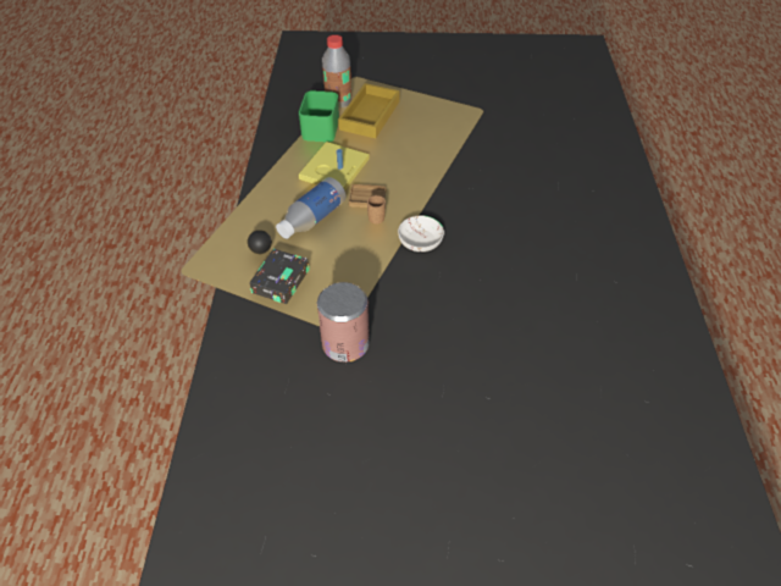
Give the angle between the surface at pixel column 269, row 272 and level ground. 0°
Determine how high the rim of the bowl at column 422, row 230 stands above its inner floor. 0.020 meters
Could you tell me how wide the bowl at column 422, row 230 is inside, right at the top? 0.078 meters
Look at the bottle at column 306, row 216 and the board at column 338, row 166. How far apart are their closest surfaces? 0.022 meters
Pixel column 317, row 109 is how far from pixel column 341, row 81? 0.077 meters
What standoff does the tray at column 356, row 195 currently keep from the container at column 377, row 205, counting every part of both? 0.011 meters
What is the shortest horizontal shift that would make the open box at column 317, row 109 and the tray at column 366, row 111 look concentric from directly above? 0.114 meters
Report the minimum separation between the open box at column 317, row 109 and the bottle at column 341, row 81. 0.033 meters
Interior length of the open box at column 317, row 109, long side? 0.085 meters
